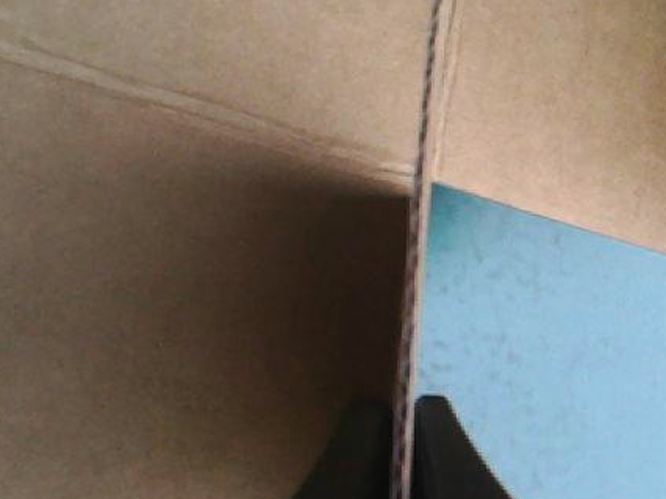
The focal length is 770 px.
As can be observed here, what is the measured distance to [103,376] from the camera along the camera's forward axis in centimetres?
20.2

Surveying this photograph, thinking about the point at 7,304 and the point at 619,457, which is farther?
the point at 619,457

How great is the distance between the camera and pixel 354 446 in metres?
0.100

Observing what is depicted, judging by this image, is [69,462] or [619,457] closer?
[69,462]

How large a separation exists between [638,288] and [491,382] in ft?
0.276

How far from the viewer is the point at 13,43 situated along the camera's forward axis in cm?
19.7

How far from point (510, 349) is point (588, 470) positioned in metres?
0.062

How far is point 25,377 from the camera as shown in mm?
195

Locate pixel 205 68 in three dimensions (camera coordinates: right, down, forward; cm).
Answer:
(-3.5, -5.0, 21.6)

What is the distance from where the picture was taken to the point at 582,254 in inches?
11.51

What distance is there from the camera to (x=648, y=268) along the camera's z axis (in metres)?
0.311

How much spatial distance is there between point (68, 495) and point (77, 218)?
0.226 feet

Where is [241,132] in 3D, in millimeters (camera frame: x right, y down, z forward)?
(-26, -33, 219)

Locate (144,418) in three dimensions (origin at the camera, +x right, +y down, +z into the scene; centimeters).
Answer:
(-4.9, 4.4, 20.6)

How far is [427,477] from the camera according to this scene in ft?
0.303

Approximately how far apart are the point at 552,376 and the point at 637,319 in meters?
0.051

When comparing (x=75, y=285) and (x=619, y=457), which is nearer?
(x=75, y=285)

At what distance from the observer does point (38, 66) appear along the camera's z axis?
20.0 centimetres

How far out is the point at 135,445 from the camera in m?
0.205

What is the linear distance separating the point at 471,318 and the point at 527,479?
0.212 ft

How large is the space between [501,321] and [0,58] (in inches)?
6.92
